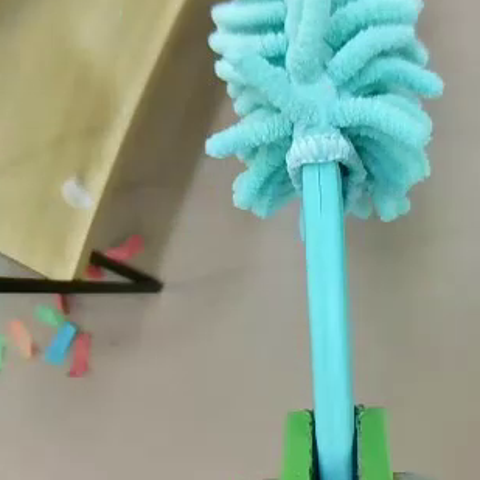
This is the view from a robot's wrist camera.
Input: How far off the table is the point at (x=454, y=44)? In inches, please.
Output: Relative to the table, the height of the point at (x=454, y=44) is 0.0 in.
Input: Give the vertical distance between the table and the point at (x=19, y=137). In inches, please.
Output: Measured up from the table, the point at (x=19, y=137) is at 6.4 in.
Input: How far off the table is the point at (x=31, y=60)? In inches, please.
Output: Relative to the table, the height of the point at (x=31, y=60) is 6.4 in.
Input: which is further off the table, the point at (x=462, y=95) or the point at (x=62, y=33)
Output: Of the point at (x=462, y=95) and the point at (x=62, y=33), the point at (x=62, y=33) is higher.
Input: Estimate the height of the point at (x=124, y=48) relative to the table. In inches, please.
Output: Relative to the table, the height of the point at (x=124, y=48) is 6.4 in.
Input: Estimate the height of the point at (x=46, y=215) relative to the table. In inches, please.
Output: Measured up from the table, the point at (x=46, y=215) is at 6.4 in.
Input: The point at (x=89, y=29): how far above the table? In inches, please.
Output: Relative to the table, the height of the point at (x=89, y=29) is 6.4 in.
